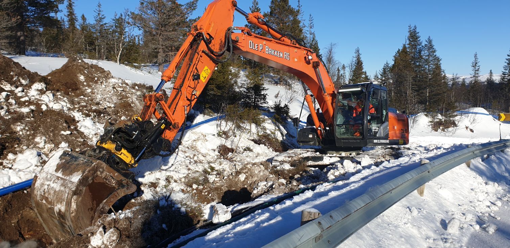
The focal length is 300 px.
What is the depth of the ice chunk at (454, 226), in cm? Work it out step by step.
Opposite edges: (453, 217), (453, 233)
Real span ≈ 20.5 cm
Span in the image = 233 - 217 = 16 px
Depth = focal length · real span / span in the image = 300 · 20.5 / 16 = 384.4 cm
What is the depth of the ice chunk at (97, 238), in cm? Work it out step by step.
Opposite edges: (103, 229), (90, 244)
Real span ≈ 30.4 cm
Span in the image = √((103 - 90)² + (244 - 229)²) = 20 px
Depth = focal length · real span / span in the image = 300 · 30.4 / 20 = 456.0 cm
